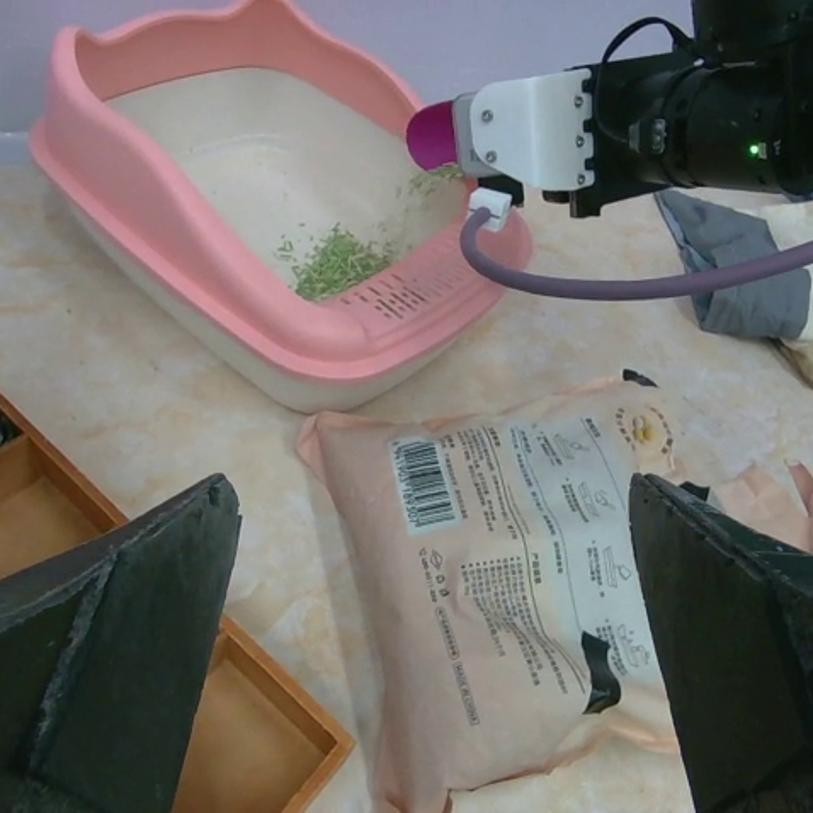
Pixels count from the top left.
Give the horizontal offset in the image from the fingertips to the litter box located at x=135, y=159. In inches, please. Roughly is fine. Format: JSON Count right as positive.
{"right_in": -8}
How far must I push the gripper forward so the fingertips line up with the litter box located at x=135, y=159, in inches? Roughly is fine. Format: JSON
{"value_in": 12}
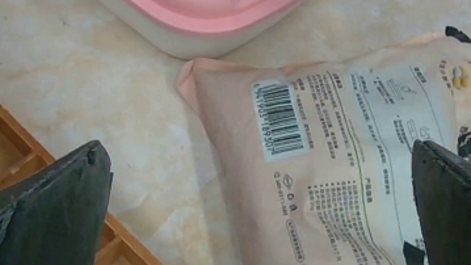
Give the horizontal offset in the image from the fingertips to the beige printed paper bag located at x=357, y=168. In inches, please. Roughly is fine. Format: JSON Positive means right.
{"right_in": 3}
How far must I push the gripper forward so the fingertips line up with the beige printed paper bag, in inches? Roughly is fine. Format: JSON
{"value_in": 4}
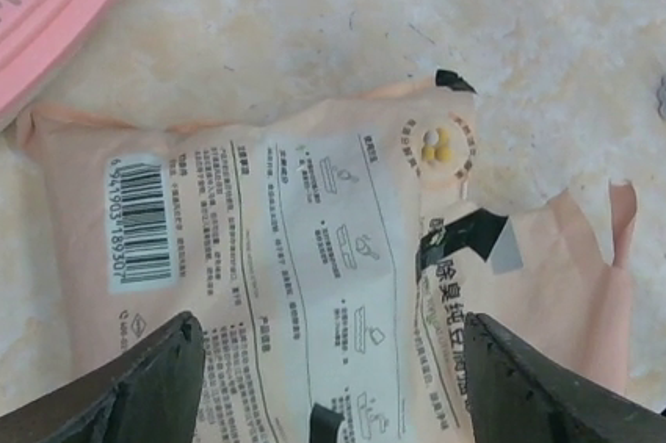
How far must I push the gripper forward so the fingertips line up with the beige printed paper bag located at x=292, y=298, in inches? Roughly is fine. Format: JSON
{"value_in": 4}
